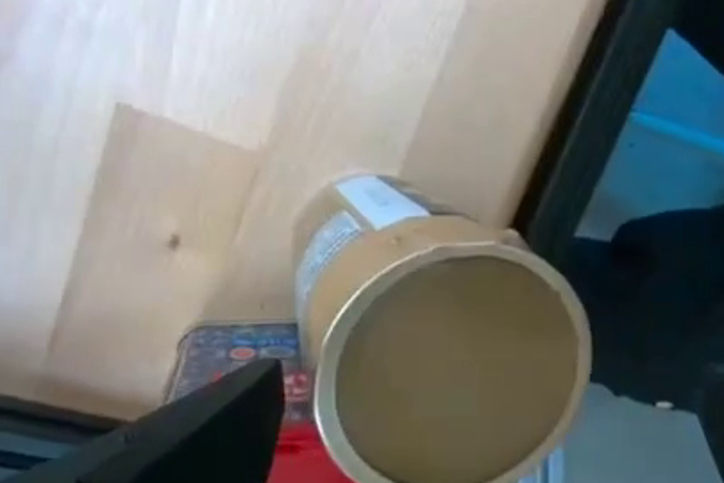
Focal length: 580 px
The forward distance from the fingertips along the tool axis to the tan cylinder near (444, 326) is 0.01 metres.
